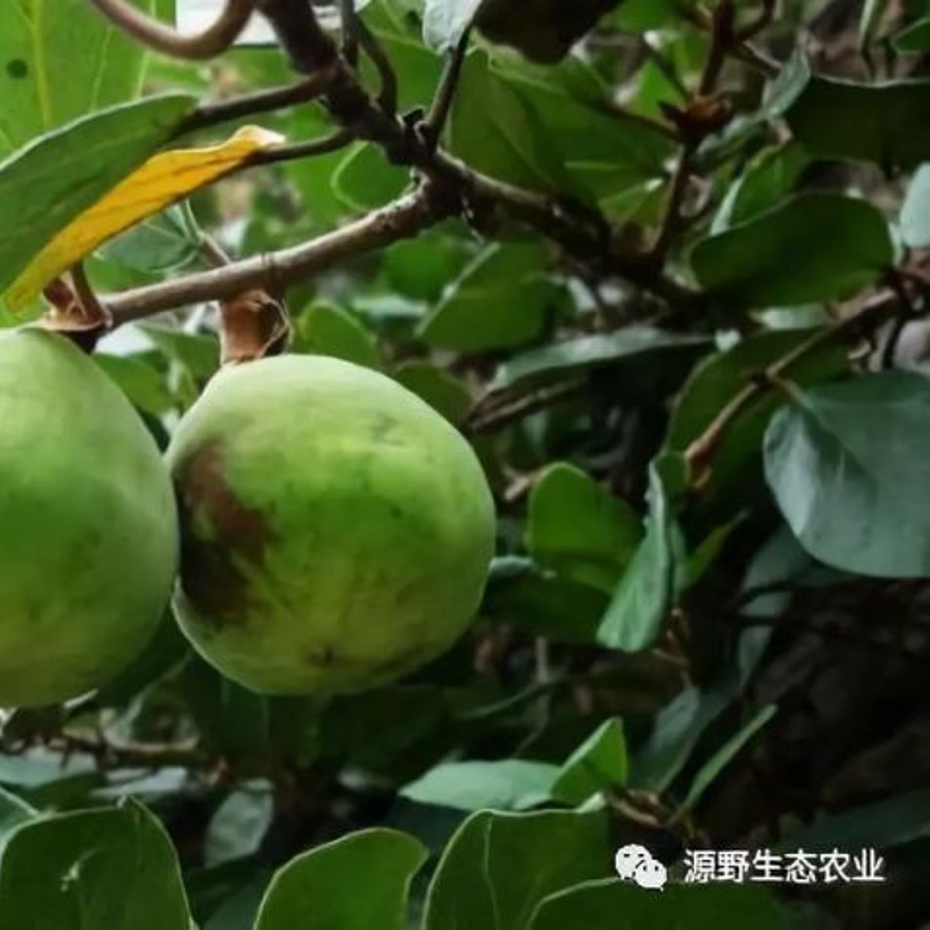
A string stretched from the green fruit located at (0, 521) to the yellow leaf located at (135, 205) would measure 2.5 inches.
